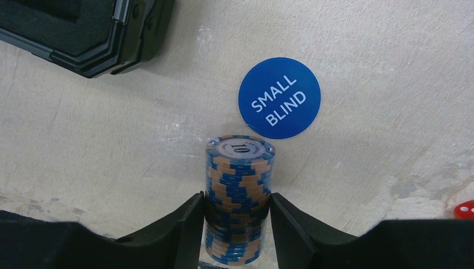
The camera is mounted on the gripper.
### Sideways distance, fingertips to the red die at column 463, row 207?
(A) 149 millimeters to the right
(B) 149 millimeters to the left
A

